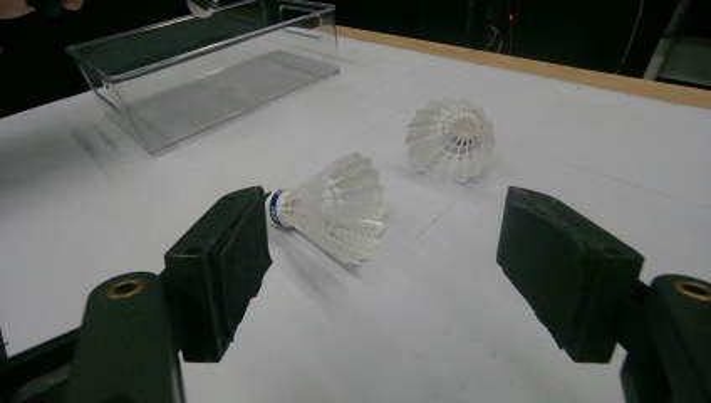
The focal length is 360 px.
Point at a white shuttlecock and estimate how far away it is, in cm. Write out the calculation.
Pixel: (336, 230)
Edge pixels: (315, 178), (358, 264)
Size in the image = sqrt((358 - 315)^2 + (264 - 178)^2) = 96 px
Actual size: about 6.0 cm
Depth = focal length * actual size / size in the image = 360 * 6.0 / 96 = 22.5 cm
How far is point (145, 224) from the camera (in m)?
0.268
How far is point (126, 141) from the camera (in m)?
0.369
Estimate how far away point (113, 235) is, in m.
0.261
